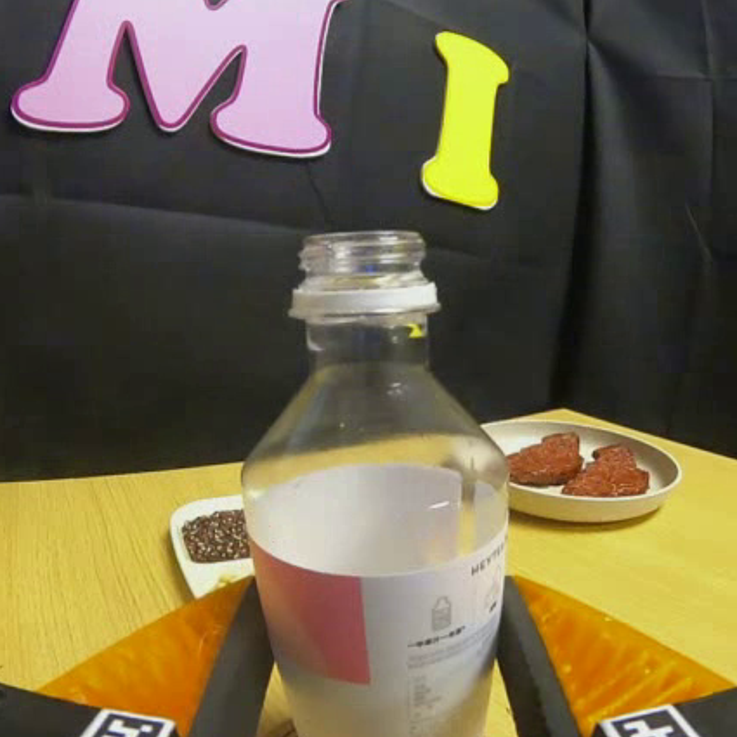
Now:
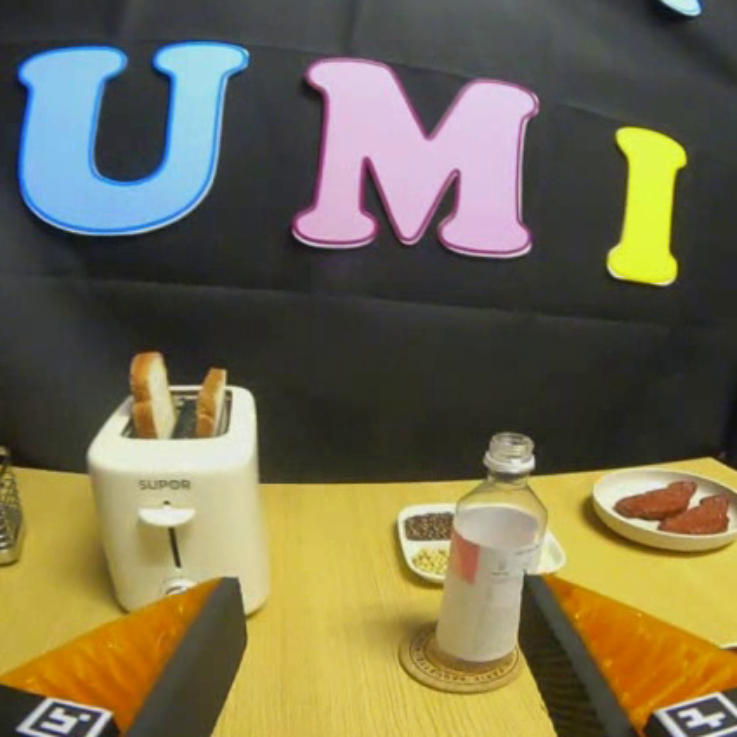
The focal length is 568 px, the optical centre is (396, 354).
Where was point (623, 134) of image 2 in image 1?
[443, 38]
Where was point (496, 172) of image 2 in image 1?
[293, 55]
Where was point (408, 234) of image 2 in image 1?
[170, 119]
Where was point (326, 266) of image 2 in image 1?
[56, 159]
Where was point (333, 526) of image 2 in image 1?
[67, 549]
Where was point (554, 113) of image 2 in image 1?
[368, 4]
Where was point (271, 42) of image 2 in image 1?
out of view
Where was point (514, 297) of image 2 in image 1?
[306, 212]
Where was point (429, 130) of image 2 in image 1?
[214, 0]
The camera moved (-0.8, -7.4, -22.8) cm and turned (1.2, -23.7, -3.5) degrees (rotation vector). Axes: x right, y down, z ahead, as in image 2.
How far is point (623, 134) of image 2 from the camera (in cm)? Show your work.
Same point in image 1: (443, 38)
Lens distortion: too large to triangulate
Depth by eye ≈ 88.3 cm
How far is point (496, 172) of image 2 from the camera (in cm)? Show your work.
Same point in image 1: (293, 55)
Lens distortion: too large to triangulate
Depth by eye ≈ 80.4 cm
